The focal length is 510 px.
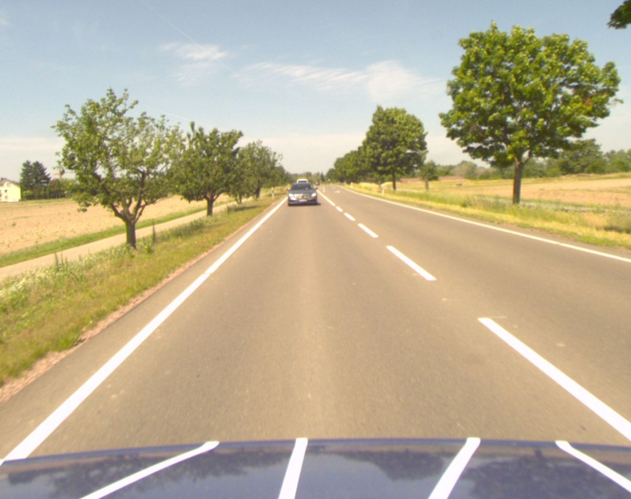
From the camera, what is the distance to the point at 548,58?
21800mm

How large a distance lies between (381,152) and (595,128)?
1257 inches

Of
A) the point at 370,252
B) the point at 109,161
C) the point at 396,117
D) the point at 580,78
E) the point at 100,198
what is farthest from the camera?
the point at 396,117

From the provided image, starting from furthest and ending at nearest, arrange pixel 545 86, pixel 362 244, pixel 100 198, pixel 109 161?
1. pixel 545 86
2. pixel 100 198
3. pixel 109 161
4. pixel 362 244

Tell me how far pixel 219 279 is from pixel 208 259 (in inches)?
90.0

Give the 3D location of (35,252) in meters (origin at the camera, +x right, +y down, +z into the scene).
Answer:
(-12.30, 0.09, 22.07)

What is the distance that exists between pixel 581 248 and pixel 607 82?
13.1m

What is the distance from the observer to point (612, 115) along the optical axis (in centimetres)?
2143

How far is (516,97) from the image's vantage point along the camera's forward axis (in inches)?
1007

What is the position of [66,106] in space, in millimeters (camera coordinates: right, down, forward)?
(-8154, -4636, 15891)

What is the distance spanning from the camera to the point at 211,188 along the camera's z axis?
1158 inches

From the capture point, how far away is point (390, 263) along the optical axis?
9959 millimetres

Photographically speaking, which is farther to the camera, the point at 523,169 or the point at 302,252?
the point at 523,169

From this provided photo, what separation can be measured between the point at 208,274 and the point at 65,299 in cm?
239

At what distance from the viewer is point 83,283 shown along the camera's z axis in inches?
368

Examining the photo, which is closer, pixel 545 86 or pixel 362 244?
pixel 362 244

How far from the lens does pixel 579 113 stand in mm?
20404

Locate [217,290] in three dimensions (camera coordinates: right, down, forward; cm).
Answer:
(-155, 61, 800)

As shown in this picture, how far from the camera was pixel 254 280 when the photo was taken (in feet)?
28.6

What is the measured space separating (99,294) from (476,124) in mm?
18371

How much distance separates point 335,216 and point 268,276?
13.5 meters

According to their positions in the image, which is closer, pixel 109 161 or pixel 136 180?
pixel 109 161

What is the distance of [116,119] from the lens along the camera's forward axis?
17.4m
